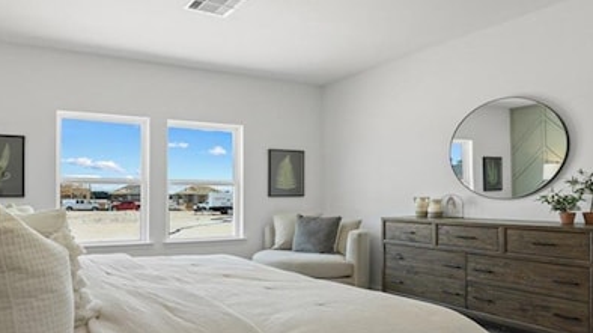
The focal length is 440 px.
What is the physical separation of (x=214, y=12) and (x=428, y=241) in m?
2.58

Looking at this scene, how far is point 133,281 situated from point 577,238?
2754 mm

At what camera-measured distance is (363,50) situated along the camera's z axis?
4.60 m

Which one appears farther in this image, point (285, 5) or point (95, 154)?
point (95, 154)

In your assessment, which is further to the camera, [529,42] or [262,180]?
[262,180]

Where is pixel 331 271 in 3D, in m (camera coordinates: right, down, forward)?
(0.32, 1.02, 4.32)

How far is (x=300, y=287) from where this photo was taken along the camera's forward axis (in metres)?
2.02

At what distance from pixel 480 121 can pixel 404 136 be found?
2.70 feet

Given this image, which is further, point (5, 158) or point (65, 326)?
point (5, 158)

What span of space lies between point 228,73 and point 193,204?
5.06ft

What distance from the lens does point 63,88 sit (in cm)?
405

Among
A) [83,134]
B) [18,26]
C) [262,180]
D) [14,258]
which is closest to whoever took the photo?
[14,258]

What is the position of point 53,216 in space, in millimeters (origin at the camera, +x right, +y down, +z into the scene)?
(-870, 176, 1460)

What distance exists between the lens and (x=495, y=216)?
4.07 m

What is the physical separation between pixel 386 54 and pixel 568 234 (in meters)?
2.41

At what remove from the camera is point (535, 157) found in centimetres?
386

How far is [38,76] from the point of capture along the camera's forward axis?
12.9 ft

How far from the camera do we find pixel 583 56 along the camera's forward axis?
12.0 feet

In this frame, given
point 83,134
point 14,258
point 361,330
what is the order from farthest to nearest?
1. point 83,134
2. point 361,330
3. point 14,258

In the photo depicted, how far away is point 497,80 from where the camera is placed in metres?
4.14

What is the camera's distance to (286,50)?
4441 millimetres

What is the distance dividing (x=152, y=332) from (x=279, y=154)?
14.0 feet

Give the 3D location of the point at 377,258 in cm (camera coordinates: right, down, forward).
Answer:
(84, 101, 496)
